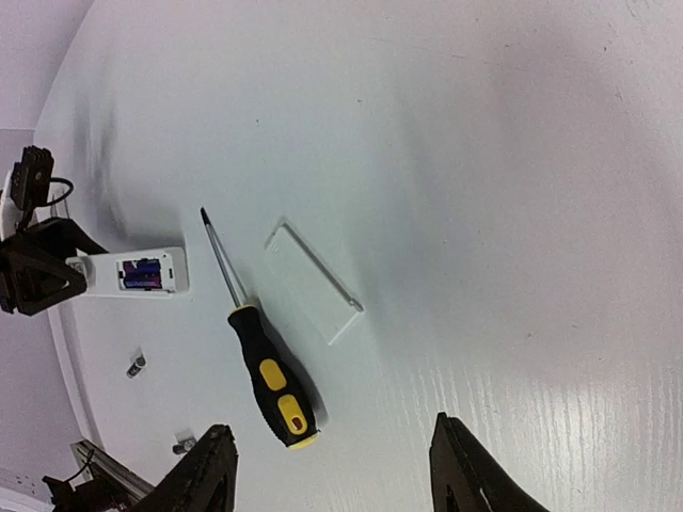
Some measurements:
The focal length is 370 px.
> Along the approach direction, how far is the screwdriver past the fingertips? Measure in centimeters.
It's 6 cm.
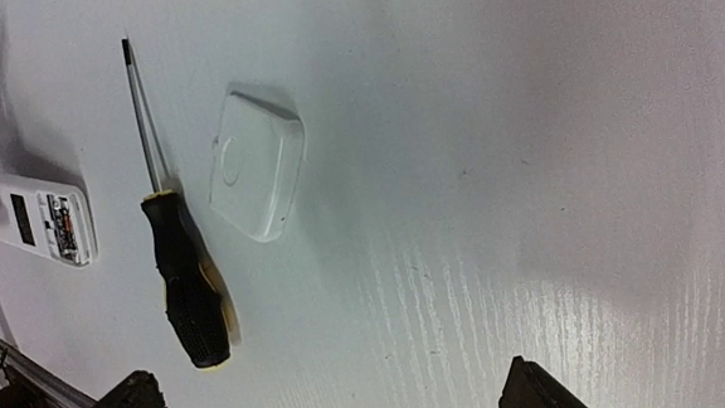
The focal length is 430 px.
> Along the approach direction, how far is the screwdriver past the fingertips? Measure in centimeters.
It's 7 cm.
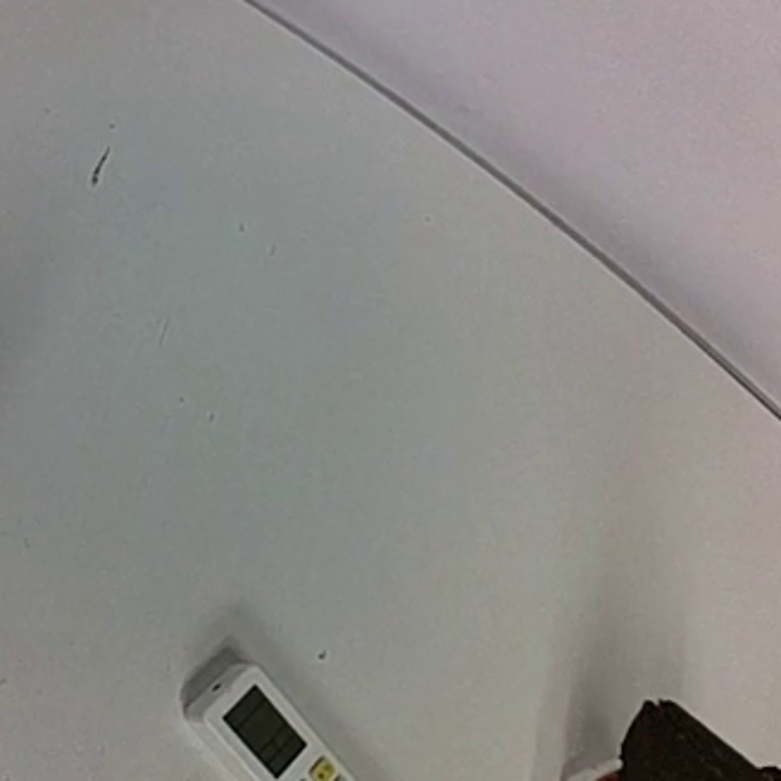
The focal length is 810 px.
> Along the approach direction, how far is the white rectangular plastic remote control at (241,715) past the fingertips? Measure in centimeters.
It's 16 cm.
